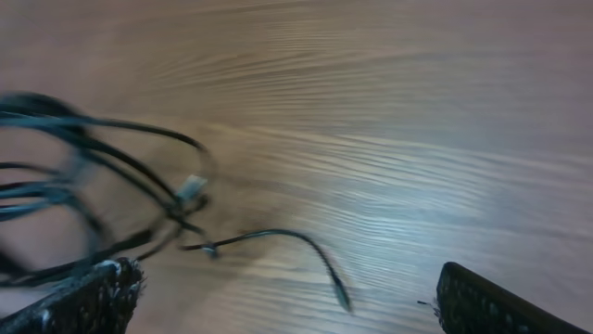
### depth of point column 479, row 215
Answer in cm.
From the viewpoint of this photo, point column 479, row 215 is 29.2 cm away.

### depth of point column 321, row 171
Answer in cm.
From the viewpoint of this photo, point column 321, row 171 is 36.5 cm away.

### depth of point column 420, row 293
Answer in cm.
From the viewpoint of this photo, point column 420, row 293 is 29.0 cm away.

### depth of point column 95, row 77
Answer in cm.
From the viewpoint of this photo, point column 95, row 77 is 59.8 cm away.

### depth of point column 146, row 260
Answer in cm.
From the viewpoint of this photo, point column 146, row 260 is 41.7 cm away.

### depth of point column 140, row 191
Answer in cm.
From the viewpoint of this photo, point column 140, row 191 is 46.0 cm away.

